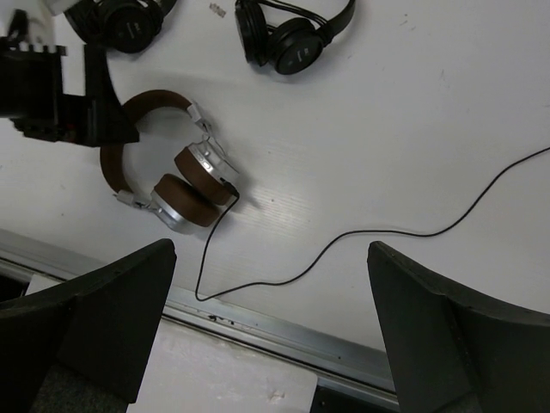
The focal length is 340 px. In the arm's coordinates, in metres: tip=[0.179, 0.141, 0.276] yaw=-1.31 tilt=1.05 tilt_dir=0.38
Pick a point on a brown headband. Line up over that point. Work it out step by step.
Brown headband: pixel (149, 101)
Where the gripper would land: (324, 256)
Error right in the picture ≈ -0.228 m
Error up in the picture ≈ 0.205 m
Picture right, in the arm's axes = (cos(yaw), sin(yaw)) = (cos(-1.31), sin(-1.31)) = (0.258, -0.966)
Picture up, in the arm's axes = (-sin(yaw), cos(yaw)) = (0.966, 0.258)
Move = error right × picture right + error up × picture up = -0.228 × (0.258, -0.966) + 0.205 × (0.966, 0.258) = (0.139, 0.273) m
Target = tip + move = (0.179, 0.141) + (0.139, 0.273) = (0.318, 0.414) m
Length of the move = √(0.139² + 0.273²) = 0.306 m
Already lined up (within 0.02 m)? 0.306 ≥ 0.02, so no
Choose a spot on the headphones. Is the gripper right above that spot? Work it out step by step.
Headphones: pixel (290, 46)
Where the gripper would land: (324, 256)
Error right in the picture ≈ -0.028 m
Error up in the picture ≈ 0.236 m
Picture right, in the arm's axes = (cos(yaw), sin(yaw)) = (cos(-1.31), sin(-1.31)) = (0.258, -0.966)
Picture up, in the arm's axes = (-sin(yaw), cos(yaw)) = (0.966, 0.258)
Move = error right × picture right + error up × picture up = -0.028 × (0.258, -0.966) + 0.236 × (0.966, 0.258) = (0.221, 0.088) m
Target = tip + move = (0.179, 0.141) + (0.221, 0.088) = (0.400, 0.229) m
Length of the move = √(0.221² + 0.088²) = 0.238 m
Lined up (within 0.02 m)? 0.238 ≥ 0.02, so no
